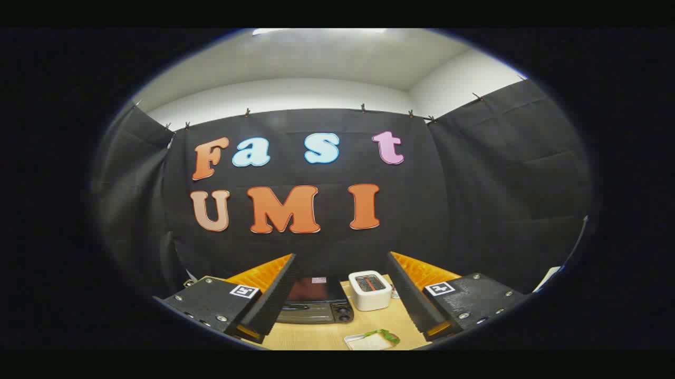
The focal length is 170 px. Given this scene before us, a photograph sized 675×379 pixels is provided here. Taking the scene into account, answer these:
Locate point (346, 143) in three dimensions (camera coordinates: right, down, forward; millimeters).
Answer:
(24, -327, 888)

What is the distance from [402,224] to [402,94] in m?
1.924

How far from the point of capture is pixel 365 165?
89.1 cm

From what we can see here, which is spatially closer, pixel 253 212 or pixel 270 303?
pixel 270 303

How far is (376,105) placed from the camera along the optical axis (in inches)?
63.00

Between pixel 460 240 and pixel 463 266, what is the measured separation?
20.0cm

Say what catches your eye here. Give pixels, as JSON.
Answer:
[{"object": "black toaster oven", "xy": [317, 303]}, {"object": "white slot toaster", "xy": [370, 290]}, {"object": "wooden table", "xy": [317, 334]}, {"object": "small white plate", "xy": [351, 339]}]

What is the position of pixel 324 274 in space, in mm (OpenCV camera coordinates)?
(-88, 451, 784)

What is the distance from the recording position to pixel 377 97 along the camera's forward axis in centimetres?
162.9

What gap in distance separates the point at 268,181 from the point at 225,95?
1.527m

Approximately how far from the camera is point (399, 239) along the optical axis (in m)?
0.882

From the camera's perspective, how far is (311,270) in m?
0.772

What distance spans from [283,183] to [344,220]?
35.7cm

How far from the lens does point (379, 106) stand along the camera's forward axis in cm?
160.8

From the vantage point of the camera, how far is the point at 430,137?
3.391 feet

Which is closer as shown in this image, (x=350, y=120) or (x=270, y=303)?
(x=270, y=303)

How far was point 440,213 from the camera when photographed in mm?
963
